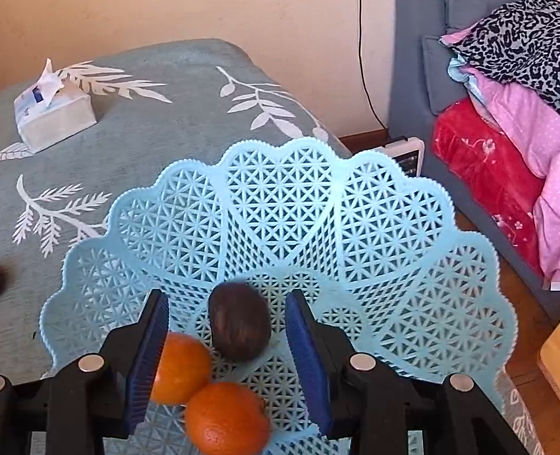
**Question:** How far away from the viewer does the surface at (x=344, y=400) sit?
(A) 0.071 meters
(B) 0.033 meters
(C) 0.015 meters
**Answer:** A

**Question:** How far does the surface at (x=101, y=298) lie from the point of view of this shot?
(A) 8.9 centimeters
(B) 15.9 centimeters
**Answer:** B

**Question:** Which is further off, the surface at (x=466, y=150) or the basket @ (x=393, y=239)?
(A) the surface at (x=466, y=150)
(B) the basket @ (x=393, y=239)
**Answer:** A

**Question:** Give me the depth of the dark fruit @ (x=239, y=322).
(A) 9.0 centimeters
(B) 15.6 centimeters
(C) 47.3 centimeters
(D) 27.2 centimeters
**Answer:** B

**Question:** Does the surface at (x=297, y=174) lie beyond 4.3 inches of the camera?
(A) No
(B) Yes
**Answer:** B

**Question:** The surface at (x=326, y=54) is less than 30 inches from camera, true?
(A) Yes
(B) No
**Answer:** B

